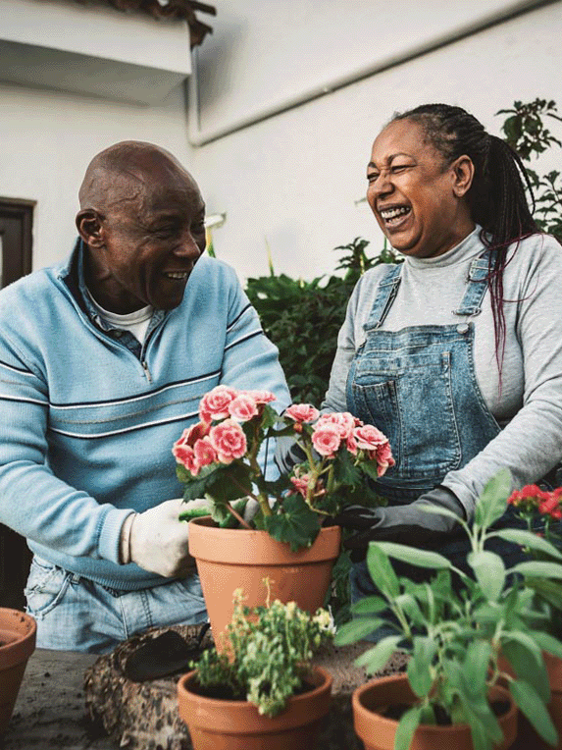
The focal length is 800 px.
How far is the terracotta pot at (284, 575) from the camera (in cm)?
116.8
